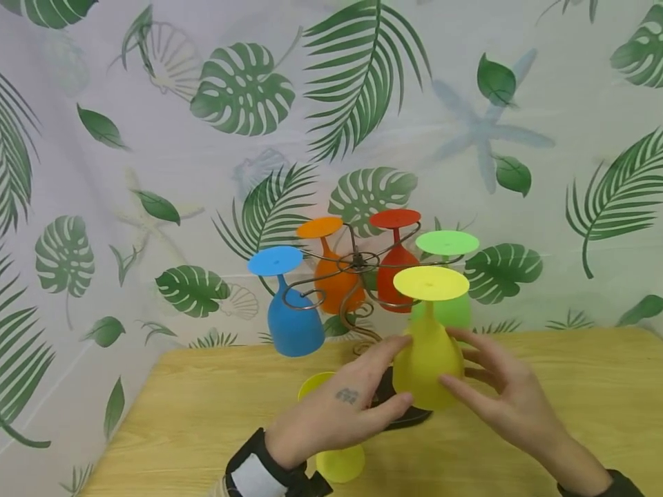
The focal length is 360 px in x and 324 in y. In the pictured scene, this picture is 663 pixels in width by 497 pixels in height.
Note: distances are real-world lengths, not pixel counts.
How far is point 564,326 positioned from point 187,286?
75.7 cm

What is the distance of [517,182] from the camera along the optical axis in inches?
23.17

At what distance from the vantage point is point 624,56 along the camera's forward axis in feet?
1.654

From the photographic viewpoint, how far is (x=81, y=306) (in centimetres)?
53.9

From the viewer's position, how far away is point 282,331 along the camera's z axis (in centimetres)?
53.5

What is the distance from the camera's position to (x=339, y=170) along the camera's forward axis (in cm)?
56.1

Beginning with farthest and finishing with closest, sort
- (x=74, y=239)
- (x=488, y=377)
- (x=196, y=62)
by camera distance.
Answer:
(x=74, y=239)
(x=196, y=62)
(x=488, y=377)

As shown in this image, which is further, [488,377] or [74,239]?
[74,239]

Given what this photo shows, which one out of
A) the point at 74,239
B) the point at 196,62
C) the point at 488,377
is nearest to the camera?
the point at 488,377

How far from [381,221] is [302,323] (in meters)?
0.207

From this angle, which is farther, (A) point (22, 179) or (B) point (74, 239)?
(B) point (74, 239)

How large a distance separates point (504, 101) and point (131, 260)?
2.288 ft

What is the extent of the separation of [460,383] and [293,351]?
25.6 centimetres

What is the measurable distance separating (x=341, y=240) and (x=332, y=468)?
0.391 meters

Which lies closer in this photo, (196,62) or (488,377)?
(488,377)

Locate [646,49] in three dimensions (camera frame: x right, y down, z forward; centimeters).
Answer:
(42.2, -29.6, 50.3)

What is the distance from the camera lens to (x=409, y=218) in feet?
1.762

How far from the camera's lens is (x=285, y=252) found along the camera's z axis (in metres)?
0.487

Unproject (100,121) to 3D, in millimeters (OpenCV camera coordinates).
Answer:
(-353, -215, 526)

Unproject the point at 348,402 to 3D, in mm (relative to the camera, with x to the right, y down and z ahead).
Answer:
(16, 164, 345)

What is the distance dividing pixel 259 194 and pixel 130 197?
22.9 cm

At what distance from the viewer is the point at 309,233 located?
1.831ft

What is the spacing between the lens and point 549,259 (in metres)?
0.663
